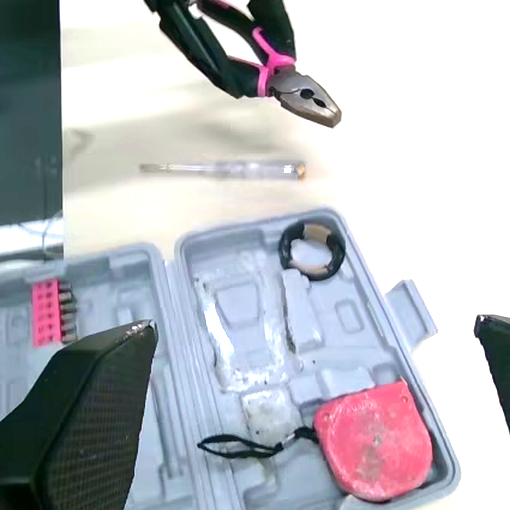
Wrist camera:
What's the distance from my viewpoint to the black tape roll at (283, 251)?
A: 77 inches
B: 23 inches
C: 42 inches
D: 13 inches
D
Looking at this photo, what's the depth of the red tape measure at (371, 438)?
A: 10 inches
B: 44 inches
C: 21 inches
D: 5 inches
A
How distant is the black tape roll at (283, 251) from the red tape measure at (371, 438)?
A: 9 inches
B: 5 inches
B
